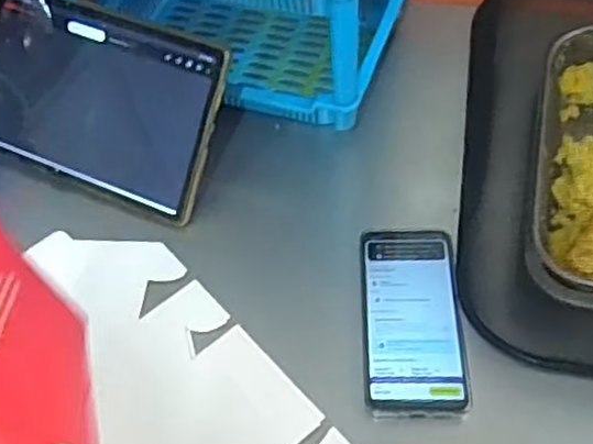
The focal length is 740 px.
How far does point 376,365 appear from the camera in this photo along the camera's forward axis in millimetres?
586

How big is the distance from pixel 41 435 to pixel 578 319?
46.0 centimetres

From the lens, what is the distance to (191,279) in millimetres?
653

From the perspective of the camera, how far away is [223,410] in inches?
22.57

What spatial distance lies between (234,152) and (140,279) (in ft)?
0.57

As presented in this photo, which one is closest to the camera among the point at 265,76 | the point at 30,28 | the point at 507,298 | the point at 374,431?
the point at 374,431

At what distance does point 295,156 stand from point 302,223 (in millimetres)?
71

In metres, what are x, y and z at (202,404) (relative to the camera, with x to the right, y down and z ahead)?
(-0.073, 0.143, 0.576)

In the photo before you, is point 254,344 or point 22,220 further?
point 22,220

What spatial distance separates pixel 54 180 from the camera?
2.368 feet

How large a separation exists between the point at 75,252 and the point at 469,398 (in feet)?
1.18

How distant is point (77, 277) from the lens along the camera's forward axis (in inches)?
25.36

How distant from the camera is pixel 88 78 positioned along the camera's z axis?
71.1 cm

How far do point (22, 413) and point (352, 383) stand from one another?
316 millimetres

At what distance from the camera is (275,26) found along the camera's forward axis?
84.9cm

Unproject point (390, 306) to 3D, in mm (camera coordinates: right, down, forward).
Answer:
(78, 70, 620)

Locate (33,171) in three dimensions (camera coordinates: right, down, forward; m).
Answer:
(-0.260, -0.049, 0.726)

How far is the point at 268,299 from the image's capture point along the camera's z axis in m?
0.64

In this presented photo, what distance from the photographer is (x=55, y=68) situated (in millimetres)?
722

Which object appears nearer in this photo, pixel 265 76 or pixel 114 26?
pixel 114 26

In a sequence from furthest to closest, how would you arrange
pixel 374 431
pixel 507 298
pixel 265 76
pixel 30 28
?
1. pixel 265 76
2. pixel 30 28
3. pixel 507 298
4. pixel 374 431

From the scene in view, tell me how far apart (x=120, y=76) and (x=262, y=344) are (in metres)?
0.29

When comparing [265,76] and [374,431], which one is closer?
[374,431]
